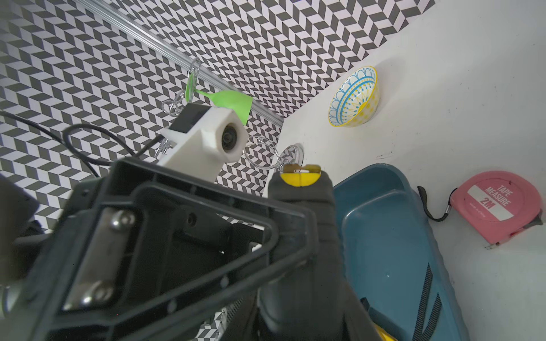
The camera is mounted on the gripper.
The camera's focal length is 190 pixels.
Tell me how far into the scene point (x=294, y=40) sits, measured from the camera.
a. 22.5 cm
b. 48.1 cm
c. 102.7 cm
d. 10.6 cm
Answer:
b
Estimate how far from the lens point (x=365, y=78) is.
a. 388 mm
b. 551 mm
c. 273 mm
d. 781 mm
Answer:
a
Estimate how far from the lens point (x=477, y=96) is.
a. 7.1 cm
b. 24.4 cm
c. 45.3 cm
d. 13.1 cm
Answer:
b
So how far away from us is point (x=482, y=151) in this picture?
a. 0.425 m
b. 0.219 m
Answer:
b
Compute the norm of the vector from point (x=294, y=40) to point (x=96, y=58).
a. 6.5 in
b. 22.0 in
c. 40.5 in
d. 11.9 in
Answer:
b
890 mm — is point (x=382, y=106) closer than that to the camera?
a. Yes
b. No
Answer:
a
